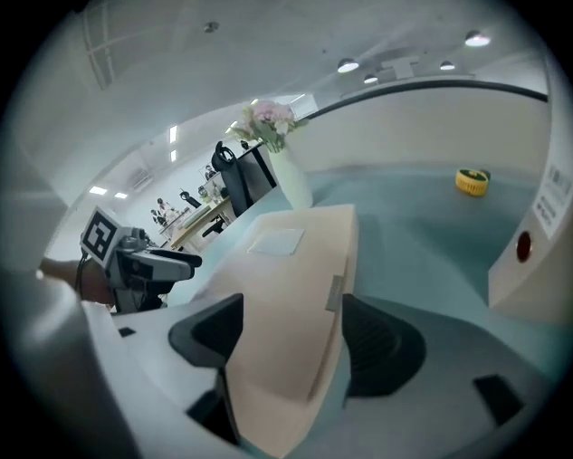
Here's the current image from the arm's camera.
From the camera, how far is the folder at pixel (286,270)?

The depth is 18.1 cm.

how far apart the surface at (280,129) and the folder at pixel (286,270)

roughly 22.2 cm

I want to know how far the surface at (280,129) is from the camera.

19.4 cm, roughly.

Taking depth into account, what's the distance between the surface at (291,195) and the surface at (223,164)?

Roughly 71.6 cm in a straight line.

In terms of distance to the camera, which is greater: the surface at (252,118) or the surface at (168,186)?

The surface at (168,186) is further.

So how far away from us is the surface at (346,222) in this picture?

19.7 cm, roughly.

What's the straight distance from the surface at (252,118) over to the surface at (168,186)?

Estimated: 683.8 cm.

